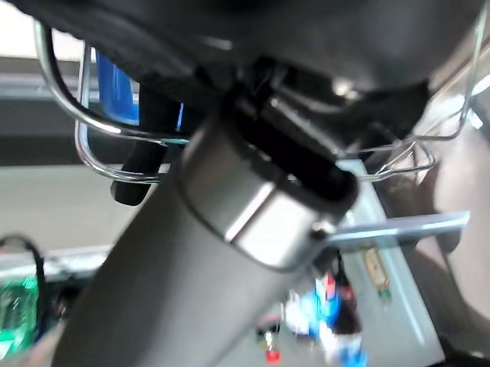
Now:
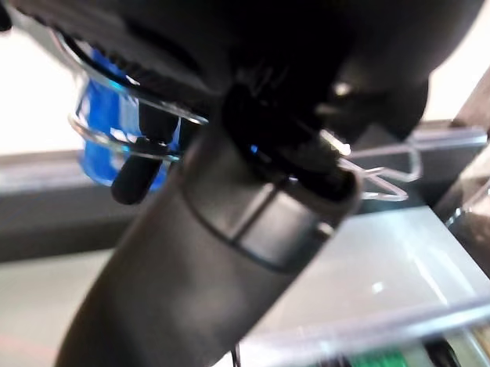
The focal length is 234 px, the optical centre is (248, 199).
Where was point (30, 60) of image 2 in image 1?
out of view
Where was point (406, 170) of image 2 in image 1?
hidden
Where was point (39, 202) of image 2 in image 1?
[6, 107]
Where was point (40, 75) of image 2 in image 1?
out of view
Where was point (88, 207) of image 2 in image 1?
[56, 118]
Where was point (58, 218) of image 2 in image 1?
[25, 125]
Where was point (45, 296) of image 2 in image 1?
[16, 197]
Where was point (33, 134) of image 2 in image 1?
out of view
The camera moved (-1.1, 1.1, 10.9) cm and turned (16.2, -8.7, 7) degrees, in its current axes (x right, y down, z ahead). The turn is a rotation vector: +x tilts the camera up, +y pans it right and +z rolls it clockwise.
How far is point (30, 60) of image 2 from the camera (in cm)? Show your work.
Same point in image 1: out of view, so can't triangulate
Depth ~ 44.2 cm
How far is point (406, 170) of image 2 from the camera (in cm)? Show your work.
Same point in image 1: hidden, so can't triangulate
Depth ~ 66.0 cm
